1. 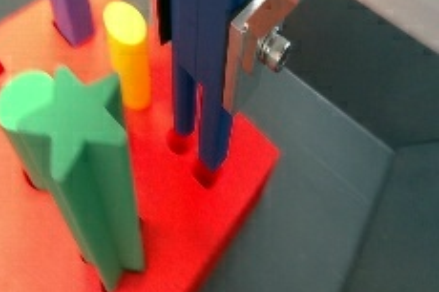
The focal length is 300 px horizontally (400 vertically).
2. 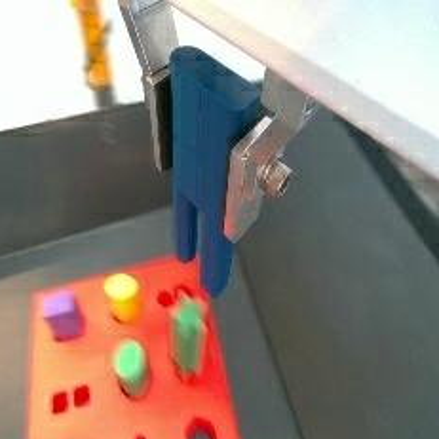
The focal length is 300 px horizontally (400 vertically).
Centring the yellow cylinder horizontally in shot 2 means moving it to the right.
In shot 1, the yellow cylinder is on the left.
